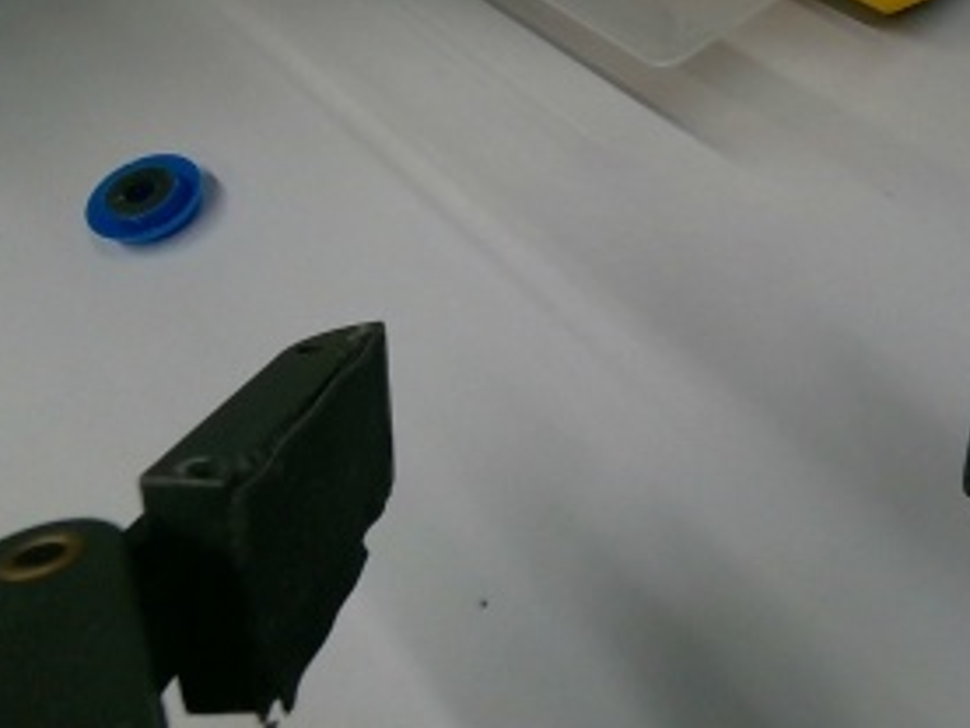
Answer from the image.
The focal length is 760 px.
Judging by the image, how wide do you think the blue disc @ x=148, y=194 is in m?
The blue disc @ x=148, y=194: about 0.030 m.
